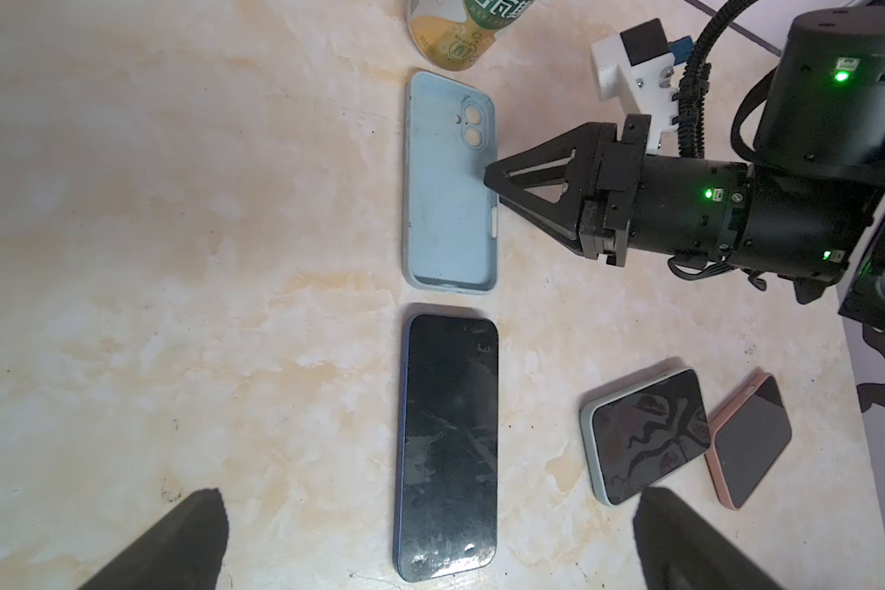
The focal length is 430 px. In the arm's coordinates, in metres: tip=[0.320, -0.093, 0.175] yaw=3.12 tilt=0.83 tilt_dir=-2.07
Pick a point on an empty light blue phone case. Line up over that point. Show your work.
Empty light blue phone case: at (449, 187)
Going straight down, the gripper lands at: (287, 440)
Error right in the picture ≈ 0.104 m
Error up in the picture ≈ 0.159 m
Picture right, in the arm's axes = (cos(yaw), sin(yaw)) = (cos(3.12), sin(3.12)) = (-1.000, 0.022)
Picture up, in the arm's axes = (-sin(yaw), cos(yaw)) = (-0.022, -1.000)
Move = error right × picture right + error up × picture up = 0.104 × (-1.000, 0.022) + 0.159 × (-0.022, -1.000) = (-0.107, -0.157) m
New position = tip + move = (0.320, -0.093) + (-0.107, -0.157) = (0.213, -0.250) m
Distance to move = √((-0.107)² + (-0.157)²) = 0.190 m
Lined up before moving (within 0.02 m)? 0.190 ≥ 0.02, so no
